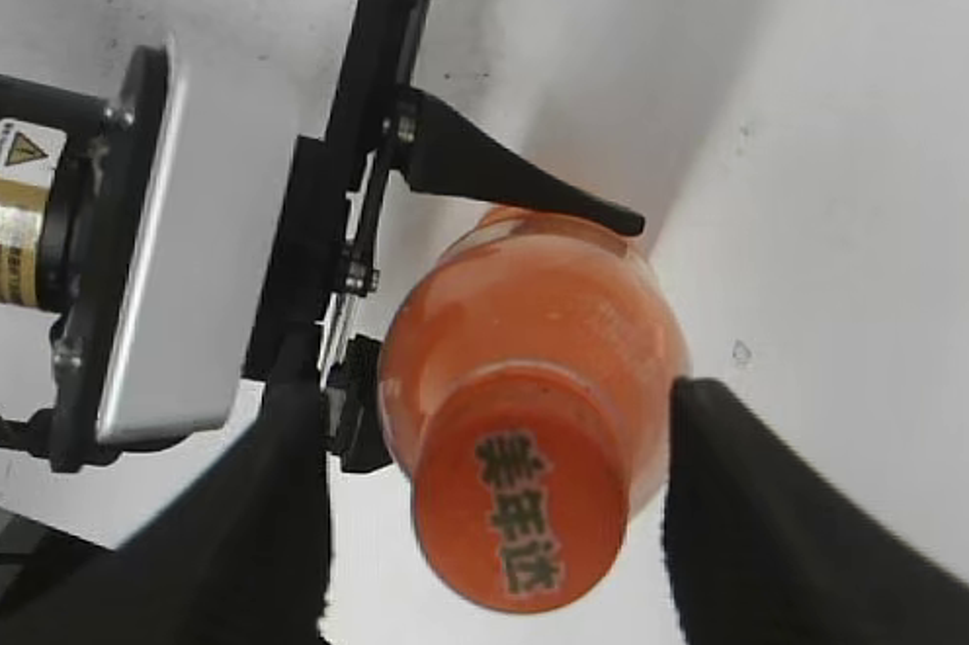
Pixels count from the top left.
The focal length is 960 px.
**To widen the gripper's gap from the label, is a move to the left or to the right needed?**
Right

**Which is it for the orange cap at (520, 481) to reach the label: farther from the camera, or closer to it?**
Farther

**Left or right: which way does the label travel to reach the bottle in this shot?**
Right

